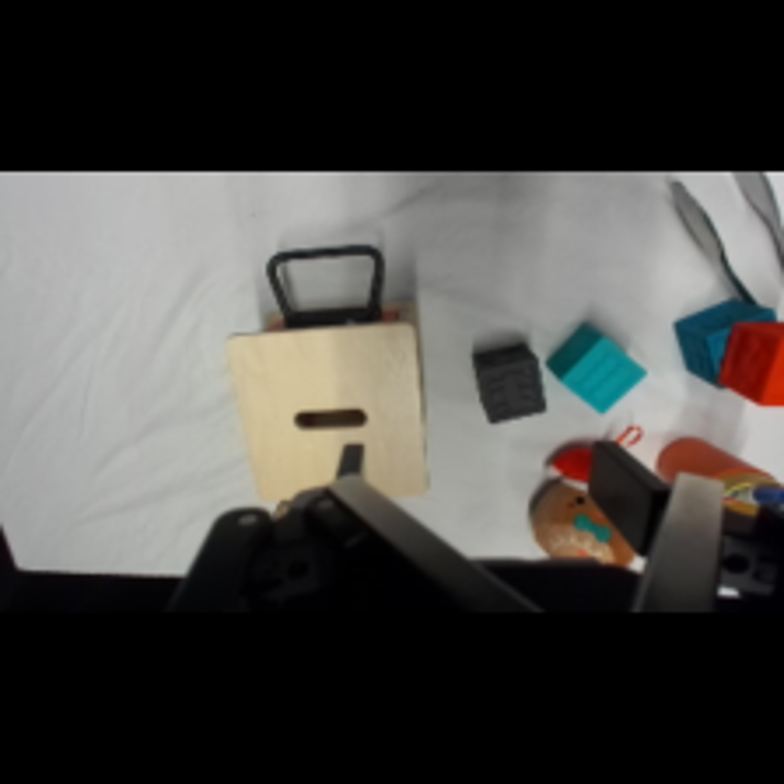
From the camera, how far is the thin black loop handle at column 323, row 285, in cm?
42.6

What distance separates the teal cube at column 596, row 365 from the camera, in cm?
39.3

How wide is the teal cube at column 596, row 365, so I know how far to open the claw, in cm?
7.3

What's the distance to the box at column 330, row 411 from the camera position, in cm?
38.8

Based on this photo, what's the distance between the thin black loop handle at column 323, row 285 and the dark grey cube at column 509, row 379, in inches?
8.1

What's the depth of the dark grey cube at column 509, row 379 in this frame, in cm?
40.1

